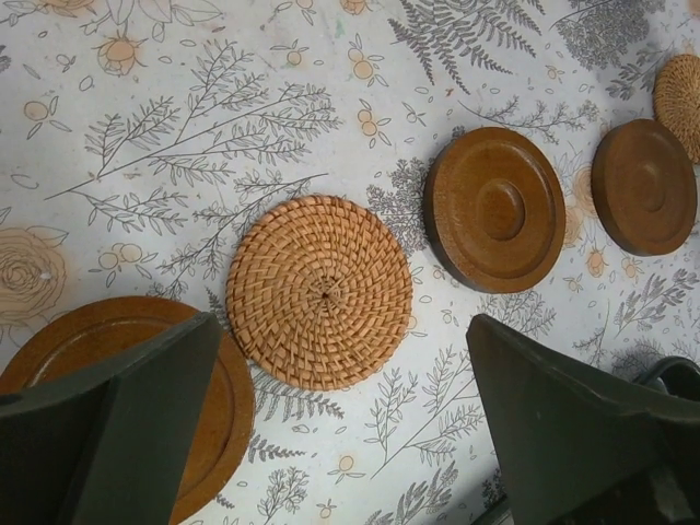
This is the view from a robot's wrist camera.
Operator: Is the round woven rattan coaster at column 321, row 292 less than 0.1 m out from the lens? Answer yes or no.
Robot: No.
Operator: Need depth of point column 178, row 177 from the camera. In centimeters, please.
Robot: 21.6 cm or so.
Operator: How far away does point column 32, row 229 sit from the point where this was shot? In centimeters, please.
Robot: It's about 19.2 cm away.
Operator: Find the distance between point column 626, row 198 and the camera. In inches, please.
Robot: It's roughly 12.7 in from the lens.
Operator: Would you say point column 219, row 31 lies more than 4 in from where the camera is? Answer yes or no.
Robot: Yes.
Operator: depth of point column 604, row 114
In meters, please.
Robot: Roughly 0.334 m.
